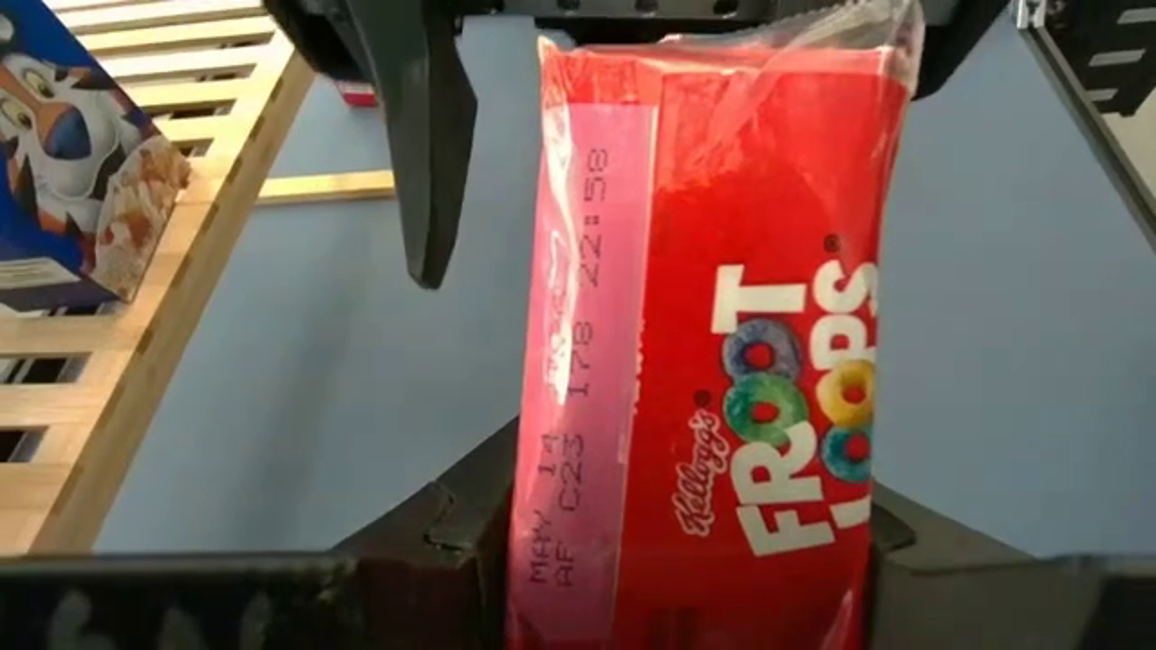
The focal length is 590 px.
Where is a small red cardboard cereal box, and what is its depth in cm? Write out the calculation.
Location: (692, 535)
Endpoints: (530, 313), (874, 334)
Size in the image = √((874 - 530)² + (334 - 313)²) = 345 px
True size ≈ 3.7 cm
Distance from the camera = focal length · true size / size in the image = 590 · 3.7 / 345 = 6.3 cm
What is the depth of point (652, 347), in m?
0.062
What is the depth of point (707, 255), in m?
0.062
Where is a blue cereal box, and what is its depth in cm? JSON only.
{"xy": [98, 172], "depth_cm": 19.3}
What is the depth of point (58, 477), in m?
0.169
